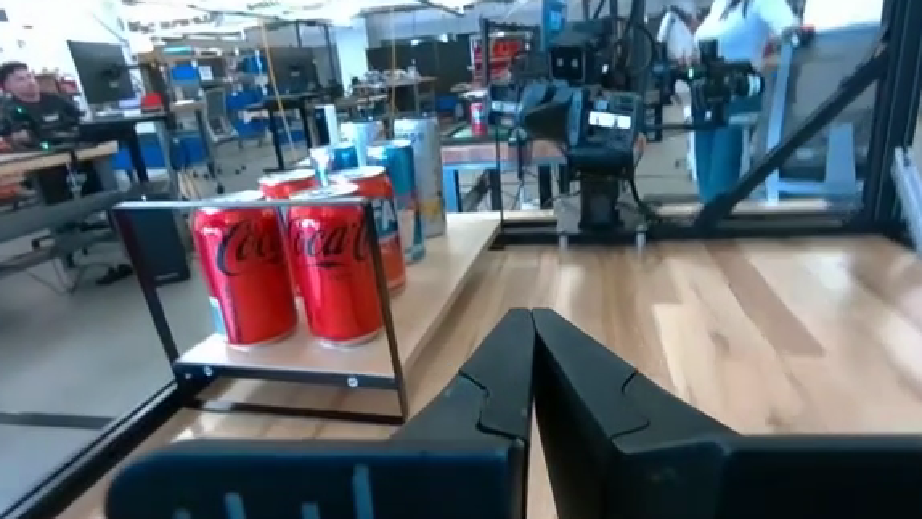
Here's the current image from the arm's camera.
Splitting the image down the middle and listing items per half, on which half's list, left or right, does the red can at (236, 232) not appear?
Right
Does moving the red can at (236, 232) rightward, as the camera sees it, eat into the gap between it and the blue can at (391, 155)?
Yes
